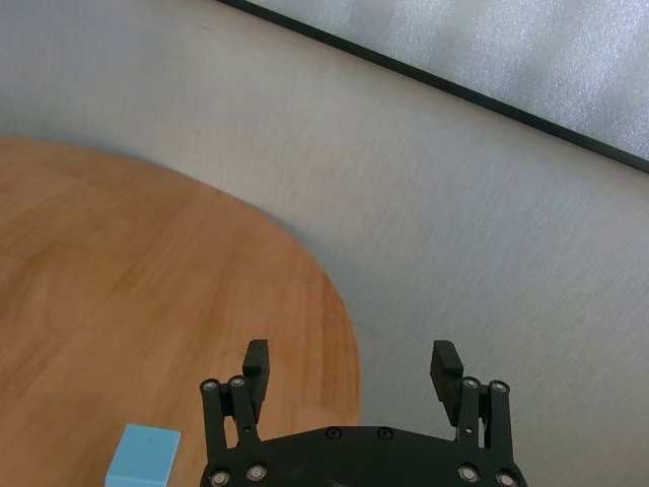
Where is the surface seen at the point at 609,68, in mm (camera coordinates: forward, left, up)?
(400, -288, 179)

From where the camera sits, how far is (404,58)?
1.464 feet

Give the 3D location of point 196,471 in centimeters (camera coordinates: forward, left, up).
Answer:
(24.4, 7.9, -13.9)

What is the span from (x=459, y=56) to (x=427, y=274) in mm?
280

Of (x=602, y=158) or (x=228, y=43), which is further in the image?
(x=228, y=43)

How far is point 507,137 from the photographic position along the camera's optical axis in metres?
0.467

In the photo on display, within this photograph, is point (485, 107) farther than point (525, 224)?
No

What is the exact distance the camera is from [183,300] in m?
0.368

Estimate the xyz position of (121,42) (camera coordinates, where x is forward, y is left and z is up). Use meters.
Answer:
(0.545, 0.280, 0.280)

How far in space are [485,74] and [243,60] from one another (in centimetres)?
29.5

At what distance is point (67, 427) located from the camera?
0.240m

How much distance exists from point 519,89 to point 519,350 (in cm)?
35.8

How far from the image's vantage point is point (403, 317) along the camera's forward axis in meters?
0.600

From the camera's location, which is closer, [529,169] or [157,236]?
[157,236]

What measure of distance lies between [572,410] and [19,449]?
26.23 inches

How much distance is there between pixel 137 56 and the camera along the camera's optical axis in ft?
1.795

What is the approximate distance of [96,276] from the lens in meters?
0.358

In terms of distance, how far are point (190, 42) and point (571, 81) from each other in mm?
457

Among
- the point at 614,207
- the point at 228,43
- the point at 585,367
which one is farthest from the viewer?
the point at 585,367

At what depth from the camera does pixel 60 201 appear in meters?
0.438

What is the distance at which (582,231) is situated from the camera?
19.19 inches

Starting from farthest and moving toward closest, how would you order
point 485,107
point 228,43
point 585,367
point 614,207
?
point 585,367 → point 228,43 → point 614,207 → point 485,107

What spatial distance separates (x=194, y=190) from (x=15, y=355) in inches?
13.25
